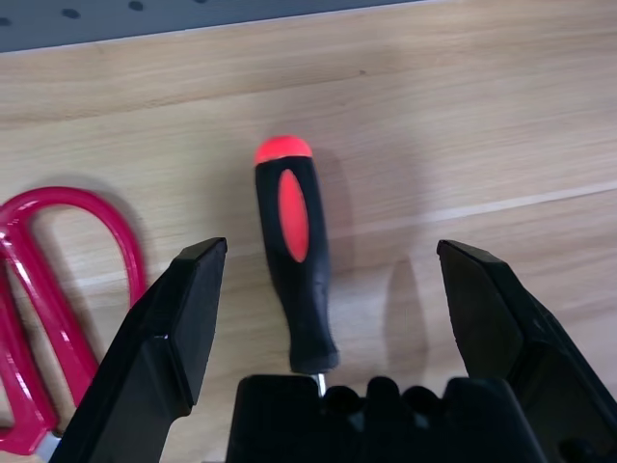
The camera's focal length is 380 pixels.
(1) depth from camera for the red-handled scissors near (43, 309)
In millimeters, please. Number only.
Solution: 140
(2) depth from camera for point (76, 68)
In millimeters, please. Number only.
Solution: 158
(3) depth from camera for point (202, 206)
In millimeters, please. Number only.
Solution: 154
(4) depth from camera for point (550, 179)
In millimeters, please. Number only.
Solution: 162
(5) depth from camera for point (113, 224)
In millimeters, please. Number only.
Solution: 147
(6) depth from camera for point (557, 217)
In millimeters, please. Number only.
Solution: 160
